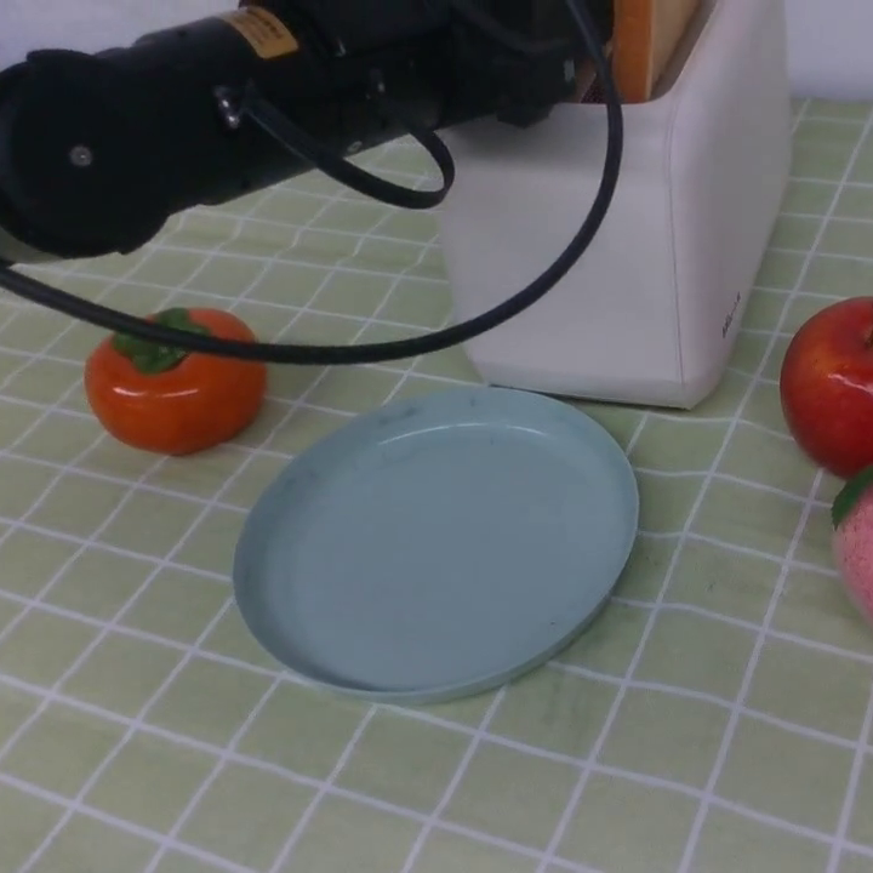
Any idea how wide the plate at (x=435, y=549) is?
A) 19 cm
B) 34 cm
A) 19 cm
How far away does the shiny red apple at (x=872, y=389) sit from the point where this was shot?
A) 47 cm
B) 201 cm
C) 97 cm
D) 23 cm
A) 47 cm
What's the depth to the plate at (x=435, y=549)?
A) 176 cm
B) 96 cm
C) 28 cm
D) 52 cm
D) 52 cm
